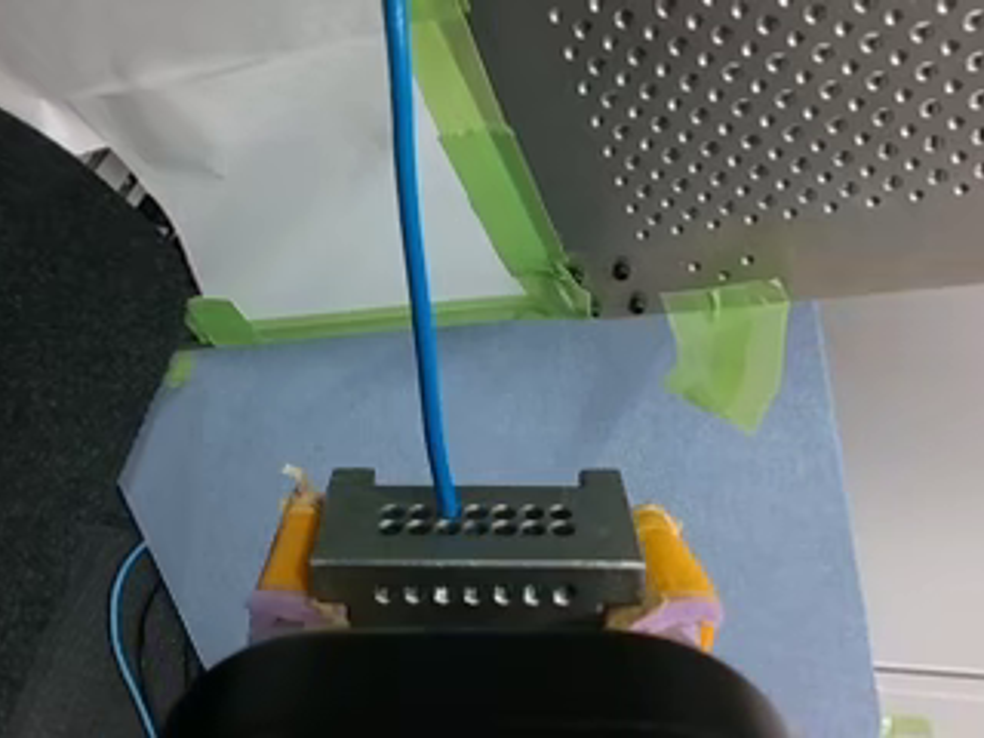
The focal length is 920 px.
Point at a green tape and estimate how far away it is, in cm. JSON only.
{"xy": [727, 318], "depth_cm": 56.2}
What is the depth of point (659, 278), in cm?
55.4
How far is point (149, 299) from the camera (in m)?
0.687
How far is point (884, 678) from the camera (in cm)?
84.7
